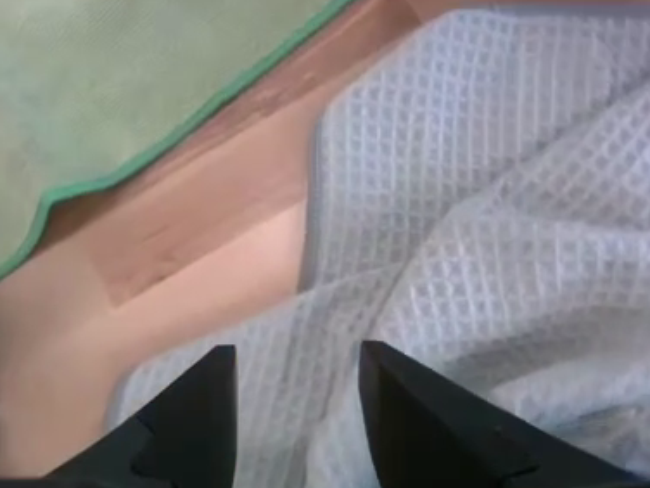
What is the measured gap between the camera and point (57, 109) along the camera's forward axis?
27.7cm

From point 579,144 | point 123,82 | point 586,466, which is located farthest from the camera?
point 123,82

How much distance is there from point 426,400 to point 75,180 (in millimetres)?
240

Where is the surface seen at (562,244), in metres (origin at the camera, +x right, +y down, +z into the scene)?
(0.086, 0.001, 0.219)

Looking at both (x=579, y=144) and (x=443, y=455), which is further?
(x=579, y=144)

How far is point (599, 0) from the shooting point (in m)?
0.267

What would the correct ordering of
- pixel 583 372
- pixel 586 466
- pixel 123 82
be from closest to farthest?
pixel 586 466 → pixel 583 372 → pixel 123 82

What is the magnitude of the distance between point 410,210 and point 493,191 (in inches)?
1.35

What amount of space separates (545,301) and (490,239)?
3.1cm

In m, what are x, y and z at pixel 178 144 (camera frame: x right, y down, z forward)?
(-0.072, -0.049, 0.269)

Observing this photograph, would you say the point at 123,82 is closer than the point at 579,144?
No

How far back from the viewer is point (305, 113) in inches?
10.51

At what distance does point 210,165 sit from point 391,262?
0.316ft

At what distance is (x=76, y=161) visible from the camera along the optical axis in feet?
0.890

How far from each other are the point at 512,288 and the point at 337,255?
0.240ft

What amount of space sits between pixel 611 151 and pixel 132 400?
22.9 centimetres

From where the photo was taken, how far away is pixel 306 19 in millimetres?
274

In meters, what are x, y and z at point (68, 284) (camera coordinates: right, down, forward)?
(-0.126, 0.020, 0.260)

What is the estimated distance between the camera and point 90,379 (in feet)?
0.824

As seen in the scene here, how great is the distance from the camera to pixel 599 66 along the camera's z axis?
25.9 centimetres

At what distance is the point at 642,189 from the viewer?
0.238 meters

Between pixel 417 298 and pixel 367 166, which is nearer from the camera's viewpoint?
pixel 417 298

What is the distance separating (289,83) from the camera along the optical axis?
27.0cm
